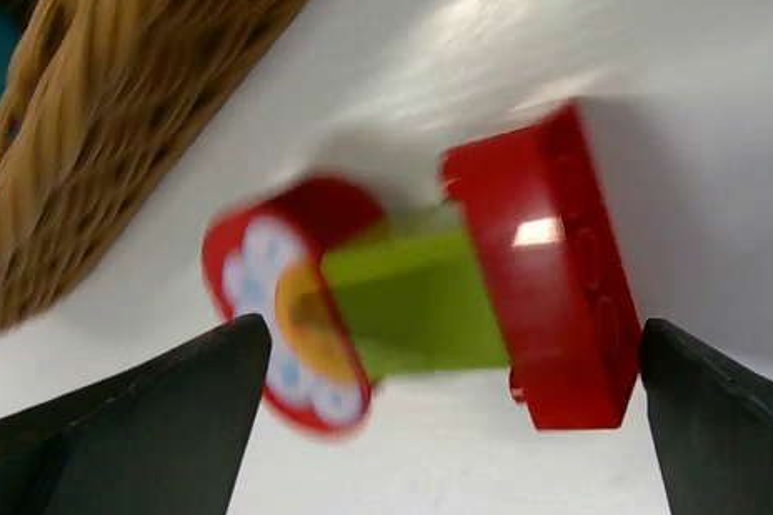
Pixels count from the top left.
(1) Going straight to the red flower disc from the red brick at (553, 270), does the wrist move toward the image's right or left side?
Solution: Left
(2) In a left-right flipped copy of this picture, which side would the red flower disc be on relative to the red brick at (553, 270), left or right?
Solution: Right
